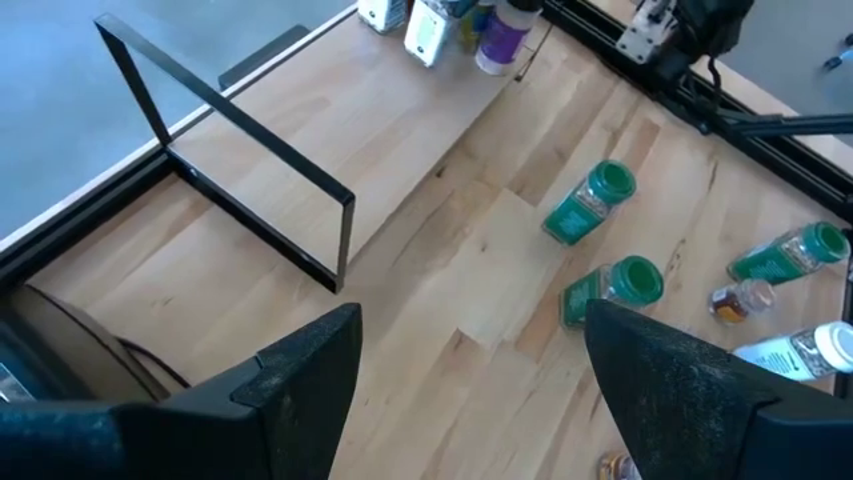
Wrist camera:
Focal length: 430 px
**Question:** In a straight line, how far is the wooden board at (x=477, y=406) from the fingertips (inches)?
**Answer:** 12.6

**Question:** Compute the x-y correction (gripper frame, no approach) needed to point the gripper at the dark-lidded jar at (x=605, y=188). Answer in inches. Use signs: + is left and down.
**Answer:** (-6.2, 1.4)

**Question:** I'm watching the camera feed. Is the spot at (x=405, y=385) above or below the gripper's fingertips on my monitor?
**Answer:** below

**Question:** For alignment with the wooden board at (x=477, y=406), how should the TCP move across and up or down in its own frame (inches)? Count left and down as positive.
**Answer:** (-1.3, 8.8)

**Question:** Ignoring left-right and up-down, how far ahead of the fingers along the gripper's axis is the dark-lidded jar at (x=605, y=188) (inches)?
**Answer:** 12.1

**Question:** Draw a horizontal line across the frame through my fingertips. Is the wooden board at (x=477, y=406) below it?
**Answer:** yes

